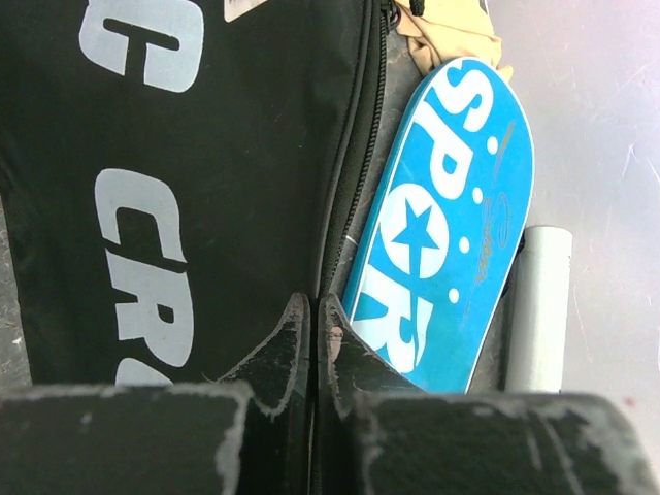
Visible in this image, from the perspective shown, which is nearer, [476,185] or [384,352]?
[384,352]

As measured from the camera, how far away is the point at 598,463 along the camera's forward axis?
0.101 feet

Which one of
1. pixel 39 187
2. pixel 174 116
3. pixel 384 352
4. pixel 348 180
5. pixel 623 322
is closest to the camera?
pixel 348 180

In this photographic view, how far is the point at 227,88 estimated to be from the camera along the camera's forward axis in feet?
0.540

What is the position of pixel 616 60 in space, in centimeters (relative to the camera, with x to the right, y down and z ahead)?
(37.8, -24.7, 59.3)

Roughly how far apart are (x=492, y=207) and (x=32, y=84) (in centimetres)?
48.1

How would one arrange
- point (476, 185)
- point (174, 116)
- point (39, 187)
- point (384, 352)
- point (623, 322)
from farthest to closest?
1. point (623, 322)
2. point (476, 185)
3. point (384, 352)
4. point (39, 187)
5. point (174, 116)

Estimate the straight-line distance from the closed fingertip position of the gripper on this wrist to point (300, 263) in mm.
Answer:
17

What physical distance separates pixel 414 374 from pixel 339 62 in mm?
355

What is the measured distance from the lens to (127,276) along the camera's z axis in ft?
0.670

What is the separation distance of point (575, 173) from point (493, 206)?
0.655 feet

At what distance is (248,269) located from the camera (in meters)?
0.174

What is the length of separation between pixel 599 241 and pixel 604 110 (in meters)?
0.183

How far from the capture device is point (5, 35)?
0.691 feet

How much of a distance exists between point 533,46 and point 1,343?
2.393ft

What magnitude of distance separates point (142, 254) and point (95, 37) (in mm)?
94

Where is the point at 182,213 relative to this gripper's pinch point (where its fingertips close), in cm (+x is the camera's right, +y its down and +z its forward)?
(-5.6, -3.3, 3.4)

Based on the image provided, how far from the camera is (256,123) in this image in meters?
0.162

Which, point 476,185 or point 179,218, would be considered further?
point 476,185

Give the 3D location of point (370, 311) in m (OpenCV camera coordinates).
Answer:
(0.037, 0.059, 0.408)

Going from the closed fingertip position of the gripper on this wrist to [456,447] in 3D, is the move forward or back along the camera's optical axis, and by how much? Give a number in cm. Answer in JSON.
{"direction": "back", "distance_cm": 11.8}

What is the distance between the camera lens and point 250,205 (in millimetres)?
169

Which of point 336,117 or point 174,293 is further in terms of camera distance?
point 174,293

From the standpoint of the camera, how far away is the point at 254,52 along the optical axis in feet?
0.517

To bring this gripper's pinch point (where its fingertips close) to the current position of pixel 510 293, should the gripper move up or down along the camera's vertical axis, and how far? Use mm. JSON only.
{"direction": "down", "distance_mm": 44}

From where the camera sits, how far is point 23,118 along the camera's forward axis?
0.216 meters

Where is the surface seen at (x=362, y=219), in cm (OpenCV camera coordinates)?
(3.1, -2.8, 43.7)
